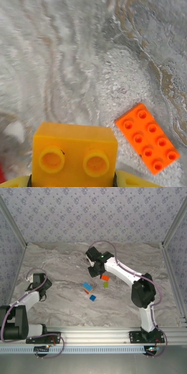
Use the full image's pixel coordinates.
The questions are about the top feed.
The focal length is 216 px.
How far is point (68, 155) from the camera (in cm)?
8.2
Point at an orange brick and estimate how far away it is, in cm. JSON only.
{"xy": [147, 138], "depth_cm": 20.0}
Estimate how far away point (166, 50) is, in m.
0.205
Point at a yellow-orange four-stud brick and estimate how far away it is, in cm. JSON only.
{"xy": [75, 164], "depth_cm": 8.3}
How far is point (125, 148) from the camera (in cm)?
21.1
